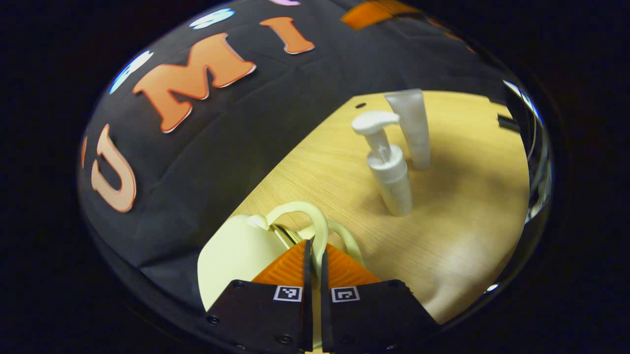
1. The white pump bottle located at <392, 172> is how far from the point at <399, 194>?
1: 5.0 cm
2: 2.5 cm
1
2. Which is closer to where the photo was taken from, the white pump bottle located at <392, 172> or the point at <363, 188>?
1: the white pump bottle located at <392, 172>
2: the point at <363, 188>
1
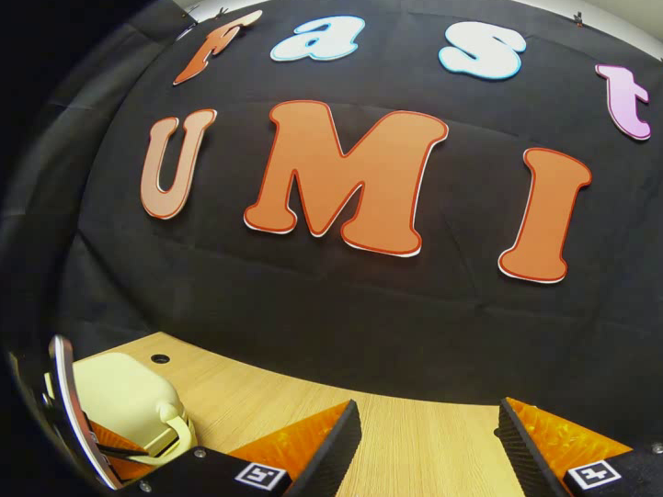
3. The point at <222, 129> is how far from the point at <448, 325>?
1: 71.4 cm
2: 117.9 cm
1
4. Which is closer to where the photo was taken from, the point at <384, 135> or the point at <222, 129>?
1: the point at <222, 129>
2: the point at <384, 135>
2
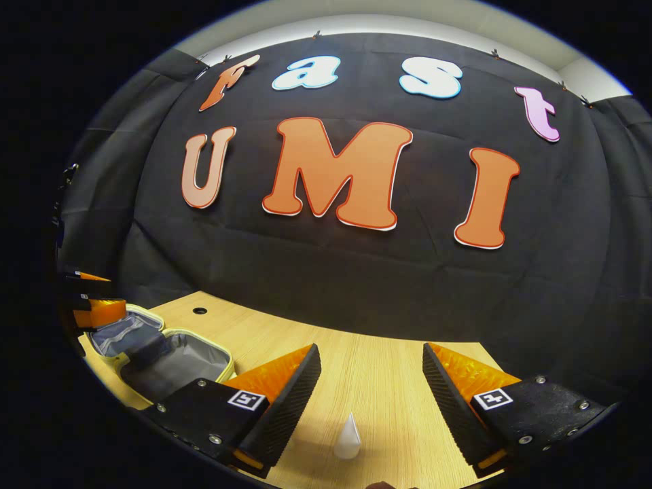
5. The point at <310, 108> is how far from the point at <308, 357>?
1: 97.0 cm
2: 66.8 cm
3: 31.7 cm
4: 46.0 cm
2
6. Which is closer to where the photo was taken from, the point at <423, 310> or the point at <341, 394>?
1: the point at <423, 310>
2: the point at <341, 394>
2
